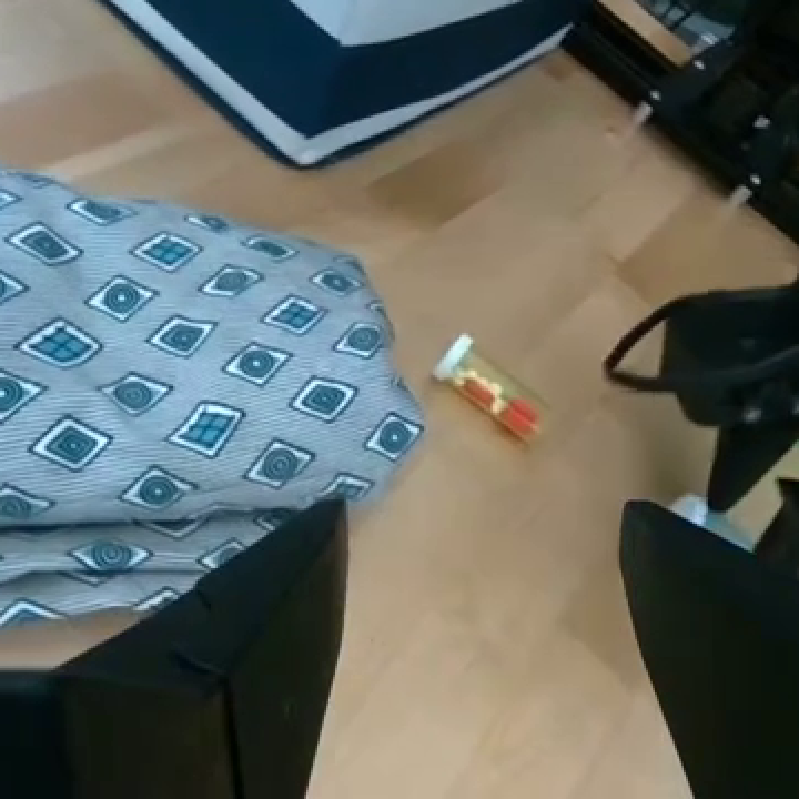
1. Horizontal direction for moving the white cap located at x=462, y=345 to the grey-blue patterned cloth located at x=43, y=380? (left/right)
Left
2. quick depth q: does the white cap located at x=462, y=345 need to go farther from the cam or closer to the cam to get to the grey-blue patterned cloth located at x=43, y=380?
Closer
